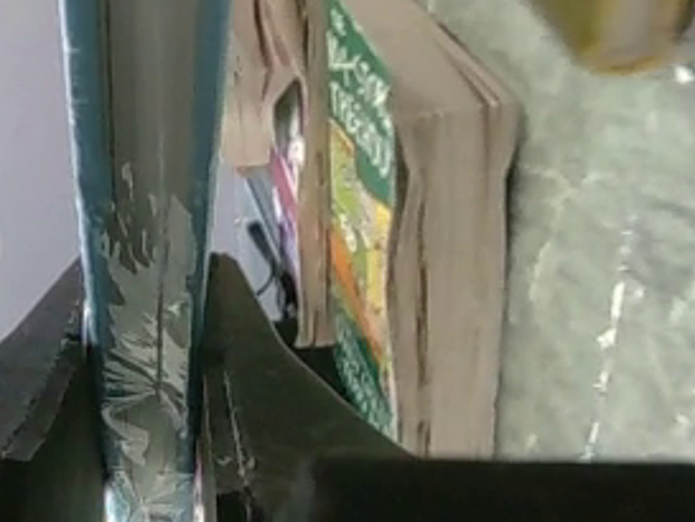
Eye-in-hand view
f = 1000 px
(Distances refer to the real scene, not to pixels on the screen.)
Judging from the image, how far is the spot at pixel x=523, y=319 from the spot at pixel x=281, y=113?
Around 0.210 metres.
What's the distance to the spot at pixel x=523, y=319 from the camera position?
Around 0.337 metres.
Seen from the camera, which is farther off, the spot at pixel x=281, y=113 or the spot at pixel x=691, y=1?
The spot at pixel x=281, y=113.
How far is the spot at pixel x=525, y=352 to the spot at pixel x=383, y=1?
Around 0.135 metres.
